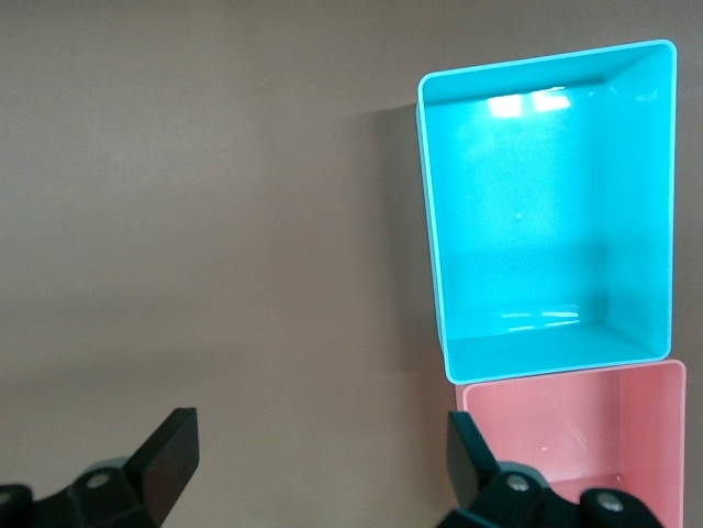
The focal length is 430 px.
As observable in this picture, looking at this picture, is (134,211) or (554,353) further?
(134,211)

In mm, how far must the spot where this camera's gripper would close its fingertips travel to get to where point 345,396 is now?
421

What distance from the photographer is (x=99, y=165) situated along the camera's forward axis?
0.511 meters

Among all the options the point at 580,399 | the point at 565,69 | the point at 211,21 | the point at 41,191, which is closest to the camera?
the point at 565,69

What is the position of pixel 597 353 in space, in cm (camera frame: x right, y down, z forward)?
(27.1, 9.8, 47.0)

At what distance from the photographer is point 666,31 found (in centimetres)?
47.6

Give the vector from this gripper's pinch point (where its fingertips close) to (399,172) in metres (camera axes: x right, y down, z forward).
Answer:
(0.065, -0.172, 0.346)

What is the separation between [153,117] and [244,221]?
16.1 centimetres

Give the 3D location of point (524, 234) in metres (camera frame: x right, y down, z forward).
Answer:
(0.211, -0.038, 0.525)

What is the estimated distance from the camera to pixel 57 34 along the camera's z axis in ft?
1.584

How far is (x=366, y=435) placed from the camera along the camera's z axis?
0.580 metres

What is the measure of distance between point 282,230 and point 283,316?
0.363ft

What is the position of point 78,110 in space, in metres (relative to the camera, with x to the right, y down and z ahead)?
(-0.327, -0.184, 0.499)

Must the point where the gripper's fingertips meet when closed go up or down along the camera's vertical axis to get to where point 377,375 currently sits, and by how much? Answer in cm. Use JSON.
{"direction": "down", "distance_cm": 8.6}

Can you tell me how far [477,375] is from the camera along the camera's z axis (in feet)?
1.498

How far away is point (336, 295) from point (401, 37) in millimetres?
312

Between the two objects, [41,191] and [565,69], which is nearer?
[565,69]

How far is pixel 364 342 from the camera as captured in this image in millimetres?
553

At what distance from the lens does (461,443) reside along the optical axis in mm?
126

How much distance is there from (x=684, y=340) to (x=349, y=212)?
1.527 feet

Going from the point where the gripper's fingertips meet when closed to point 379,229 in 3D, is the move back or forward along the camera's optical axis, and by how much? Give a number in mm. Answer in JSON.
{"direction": "forward", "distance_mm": 360}

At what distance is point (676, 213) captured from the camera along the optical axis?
51.7cm

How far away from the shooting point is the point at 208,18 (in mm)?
477

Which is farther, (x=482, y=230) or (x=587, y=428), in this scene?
(x=587, y=428)

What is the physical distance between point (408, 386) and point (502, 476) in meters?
0.471

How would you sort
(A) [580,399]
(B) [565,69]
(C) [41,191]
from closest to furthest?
(B) [565,69], (C) [41,191], (A) [580,399]

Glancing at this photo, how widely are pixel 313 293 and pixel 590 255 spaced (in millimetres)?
351
